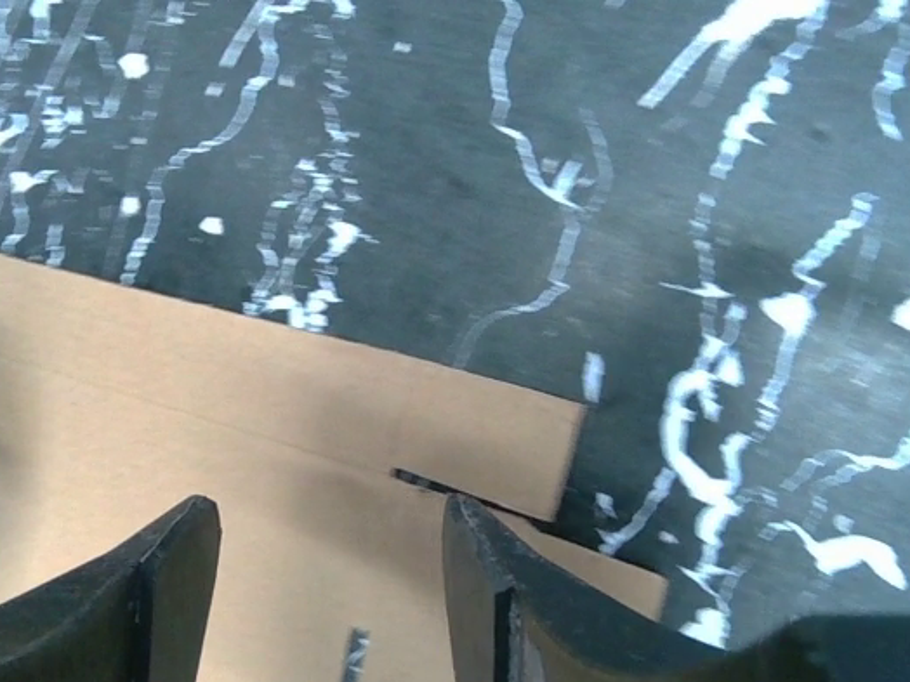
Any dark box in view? No.
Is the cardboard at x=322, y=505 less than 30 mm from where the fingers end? No.
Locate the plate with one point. I can't find the plate in this picture.
